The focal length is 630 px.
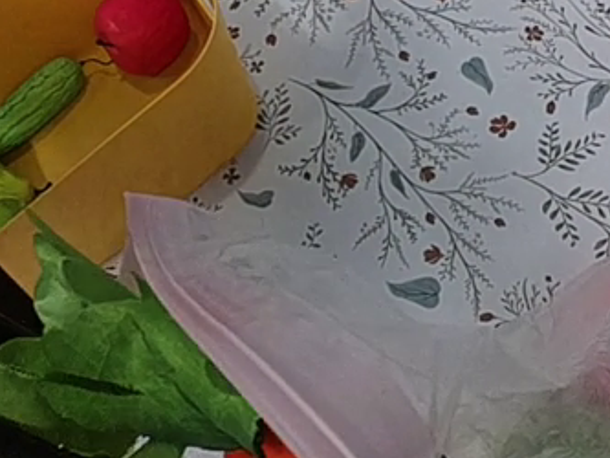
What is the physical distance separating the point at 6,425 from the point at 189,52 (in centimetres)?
38.5

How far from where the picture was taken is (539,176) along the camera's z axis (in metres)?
0.381

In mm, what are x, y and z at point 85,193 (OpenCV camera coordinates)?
(-135, -19, 367)

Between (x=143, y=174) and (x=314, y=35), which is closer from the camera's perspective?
(x=143, y=174)

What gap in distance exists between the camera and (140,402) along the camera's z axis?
157 millimetres

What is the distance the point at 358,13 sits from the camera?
1.526 ft

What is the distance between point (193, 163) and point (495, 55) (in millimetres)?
226

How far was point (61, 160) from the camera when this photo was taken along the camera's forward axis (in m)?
0.501

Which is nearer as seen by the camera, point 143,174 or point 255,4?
point 143,174

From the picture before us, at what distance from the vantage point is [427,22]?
0.444m

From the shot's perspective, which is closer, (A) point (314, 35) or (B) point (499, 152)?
(B) point (499, 152)

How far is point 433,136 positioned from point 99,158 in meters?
0.217

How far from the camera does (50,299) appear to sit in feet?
0.504

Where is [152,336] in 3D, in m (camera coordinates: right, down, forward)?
(-0.038, 0.027, 0.152)

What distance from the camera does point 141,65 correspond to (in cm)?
46.5

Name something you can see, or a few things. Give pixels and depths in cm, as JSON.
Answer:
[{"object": "yellow basket", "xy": [165, 116], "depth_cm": 35.8}, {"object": "red apple", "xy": [143, 24], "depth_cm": 44.5}, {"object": "cucumber", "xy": [33, 103], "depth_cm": 48.9}]

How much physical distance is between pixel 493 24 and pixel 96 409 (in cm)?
38.7

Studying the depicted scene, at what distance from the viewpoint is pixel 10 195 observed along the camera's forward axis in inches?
18.27
